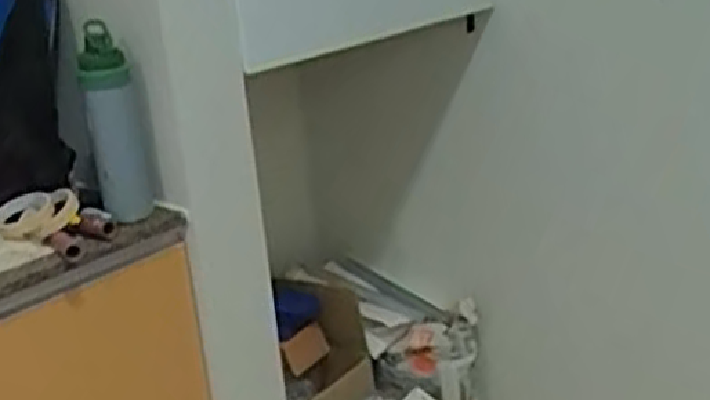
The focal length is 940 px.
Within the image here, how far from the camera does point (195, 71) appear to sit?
135.3 centimetres

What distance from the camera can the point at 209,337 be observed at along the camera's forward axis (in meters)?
1.47

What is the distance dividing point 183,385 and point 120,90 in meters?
0.42

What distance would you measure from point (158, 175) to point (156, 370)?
289mm

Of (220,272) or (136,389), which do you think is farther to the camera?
(220,272)

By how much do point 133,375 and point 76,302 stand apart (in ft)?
0.41

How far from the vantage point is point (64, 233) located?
1.28m

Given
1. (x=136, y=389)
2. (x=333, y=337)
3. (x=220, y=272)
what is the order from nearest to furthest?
(x=136, y=389), (x=220, y=272), (x=333, y=337)

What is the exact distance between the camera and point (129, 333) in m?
1.27

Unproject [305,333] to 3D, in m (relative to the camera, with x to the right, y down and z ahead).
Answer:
(-0.106, 0.287, 2.023)

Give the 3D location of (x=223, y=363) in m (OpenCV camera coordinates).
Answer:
(-0.212, 0.263, 1.506)

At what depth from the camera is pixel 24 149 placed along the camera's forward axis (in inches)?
52.75

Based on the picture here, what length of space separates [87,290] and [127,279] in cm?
5.4

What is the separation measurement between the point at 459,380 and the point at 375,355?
19.7 centimetres

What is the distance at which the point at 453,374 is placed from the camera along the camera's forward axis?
1977 mm

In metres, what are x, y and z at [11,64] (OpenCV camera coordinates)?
(-0.498, -0.197, 1.363)

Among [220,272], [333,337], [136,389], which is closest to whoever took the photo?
[136,389]

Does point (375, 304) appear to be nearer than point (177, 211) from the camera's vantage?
No

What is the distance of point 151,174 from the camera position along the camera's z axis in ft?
4.51

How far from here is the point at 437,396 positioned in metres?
1.95

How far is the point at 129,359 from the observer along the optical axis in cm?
126.4

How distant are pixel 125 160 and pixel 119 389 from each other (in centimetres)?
32.4

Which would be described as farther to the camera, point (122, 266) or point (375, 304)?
point (375, 304)
